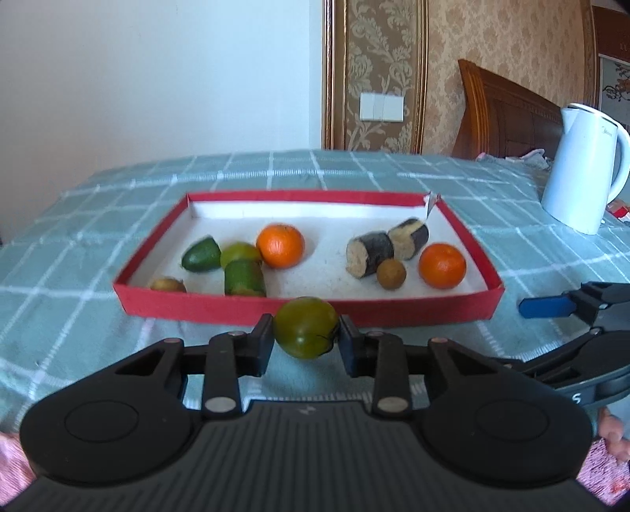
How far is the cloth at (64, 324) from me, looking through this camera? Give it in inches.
7.6 in
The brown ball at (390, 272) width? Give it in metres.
0.026 m
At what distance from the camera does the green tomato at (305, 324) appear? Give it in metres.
0.133 m
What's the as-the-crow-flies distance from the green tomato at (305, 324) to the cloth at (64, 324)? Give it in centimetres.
23.2 cm
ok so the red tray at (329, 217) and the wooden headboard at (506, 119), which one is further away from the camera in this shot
the wooden headboard
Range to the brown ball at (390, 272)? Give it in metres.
0.239 m
